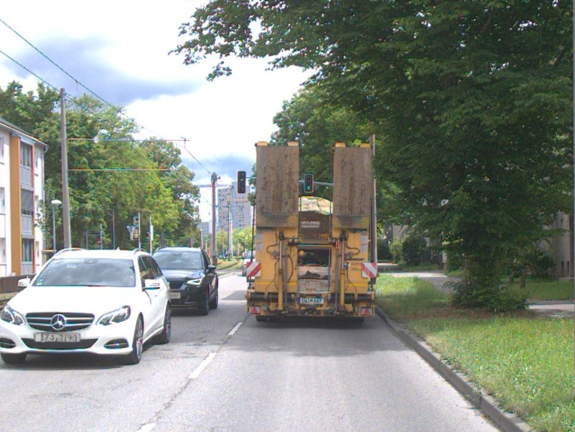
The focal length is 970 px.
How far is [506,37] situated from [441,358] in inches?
379

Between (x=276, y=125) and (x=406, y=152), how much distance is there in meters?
50.1

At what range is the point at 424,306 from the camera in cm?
2209

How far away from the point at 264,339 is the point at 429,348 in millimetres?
3899

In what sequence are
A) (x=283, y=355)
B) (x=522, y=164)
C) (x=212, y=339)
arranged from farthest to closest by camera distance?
(x=522, y=164)
(x=212, y=339)
(x=283, y=355)

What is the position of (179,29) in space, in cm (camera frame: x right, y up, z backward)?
(-262, 432, -2388)

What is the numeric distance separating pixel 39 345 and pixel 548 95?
977cm

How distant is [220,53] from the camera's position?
24.7m

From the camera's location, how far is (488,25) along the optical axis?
19.1m

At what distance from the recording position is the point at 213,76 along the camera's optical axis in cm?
2437

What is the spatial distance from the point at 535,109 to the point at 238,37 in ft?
28.2

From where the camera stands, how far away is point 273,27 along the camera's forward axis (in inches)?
807

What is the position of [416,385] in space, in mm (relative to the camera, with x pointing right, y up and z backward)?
(1492, -1862, -11119)

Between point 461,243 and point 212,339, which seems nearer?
point 212,339

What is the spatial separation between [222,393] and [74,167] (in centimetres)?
5486

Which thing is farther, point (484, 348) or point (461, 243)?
point (461, 243)

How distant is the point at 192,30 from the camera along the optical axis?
2405 centimetres

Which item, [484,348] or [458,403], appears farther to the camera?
[484,348]

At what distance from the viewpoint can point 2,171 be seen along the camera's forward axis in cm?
5333

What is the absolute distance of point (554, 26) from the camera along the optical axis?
19050 mm

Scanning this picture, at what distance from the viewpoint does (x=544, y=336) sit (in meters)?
13.8

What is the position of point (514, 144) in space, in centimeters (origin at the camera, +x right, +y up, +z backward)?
(469, 142, -2000)

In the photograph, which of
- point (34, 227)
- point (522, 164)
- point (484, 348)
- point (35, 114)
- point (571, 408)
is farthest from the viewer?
point (35, 114)
